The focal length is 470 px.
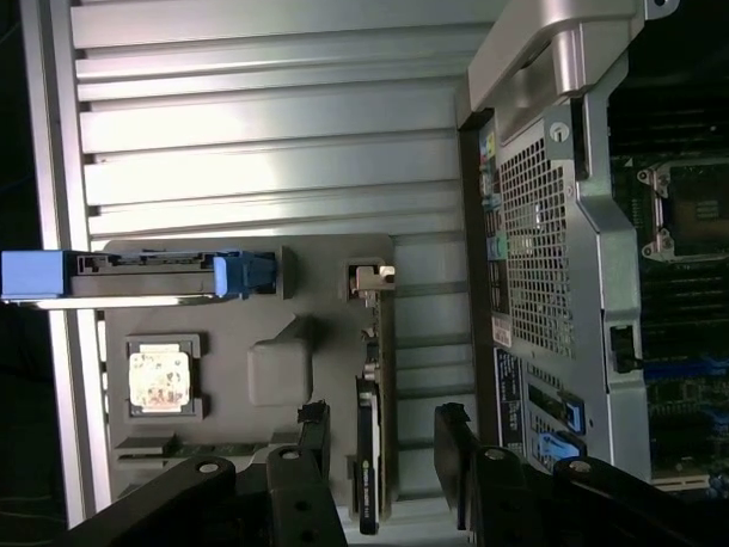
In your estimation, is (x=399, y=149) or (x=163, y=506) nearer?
(x=163, y=506)

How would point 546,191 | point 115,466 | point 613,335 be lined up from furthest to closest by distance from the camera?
1. point 115,466
2. point 546,191
3. point 613,335

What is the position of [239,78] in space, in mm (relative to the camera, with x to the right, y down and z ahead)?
(-95, -149, 356)

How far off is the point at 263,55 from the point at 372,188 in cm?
13.0

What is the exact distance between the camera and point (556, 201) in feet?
0.759

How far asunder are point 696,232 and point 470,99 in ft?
0.650

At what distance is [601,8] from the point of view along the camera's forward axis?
0.194m

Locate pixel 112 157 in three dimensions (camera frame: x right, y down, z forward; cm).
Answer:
(-19.3, -9.0, 35.6)

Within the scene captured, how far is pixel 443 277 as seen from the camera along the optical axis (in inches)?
14.24

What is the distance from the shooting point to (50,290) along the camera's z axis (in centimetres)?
19.8

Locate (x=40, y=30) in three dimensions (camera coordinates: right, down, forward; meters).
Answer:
(-0.249, -0.187, 0.354)

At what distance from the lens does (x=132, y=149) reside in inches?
13.99

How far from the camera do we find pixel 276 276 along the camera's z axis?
316mm

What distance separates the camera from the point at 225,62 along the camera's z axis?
355 mm

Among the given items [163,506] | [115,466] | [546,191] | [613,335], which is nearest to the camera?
[163,506]

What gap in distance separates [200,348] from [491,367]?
215 mm

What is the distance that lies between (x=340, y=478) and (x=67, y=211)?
0.957 ft

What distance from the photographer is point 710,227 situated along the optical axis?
13.67 inches

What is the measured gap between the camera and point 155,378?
33.6cm

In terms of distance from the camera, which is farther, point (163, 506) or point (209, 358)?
point (209, 358)

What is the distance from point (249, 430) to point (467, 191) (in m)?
0.242

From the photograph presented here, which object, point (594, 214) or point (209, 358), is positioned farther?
point (209, 358)
